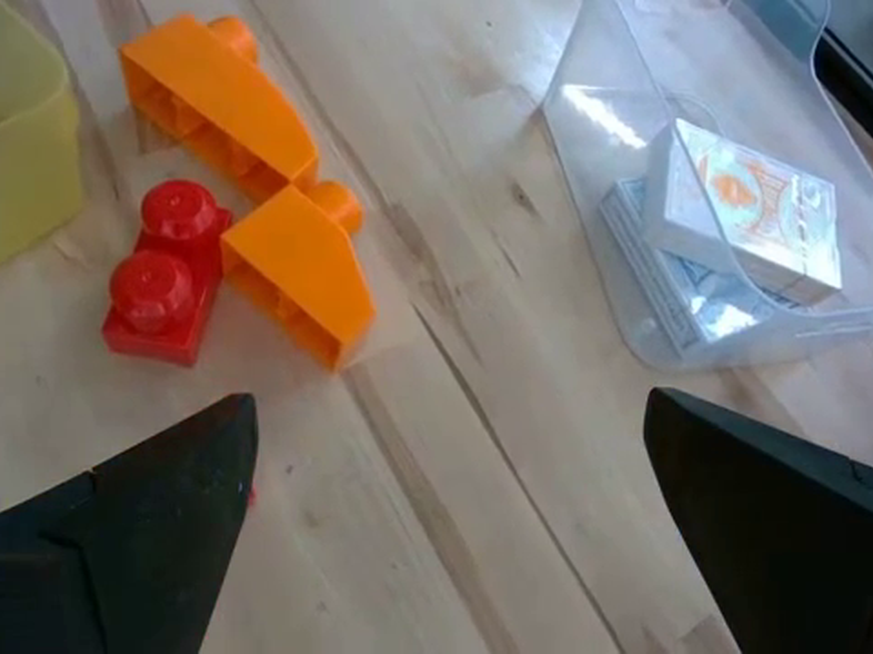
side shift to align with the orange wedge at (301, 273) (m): left by 0.052
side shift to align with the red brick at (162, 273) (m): left by 0.096
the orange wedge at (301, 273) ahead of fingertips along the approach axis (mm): 119
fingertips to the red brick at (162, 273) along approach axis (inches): 4.0
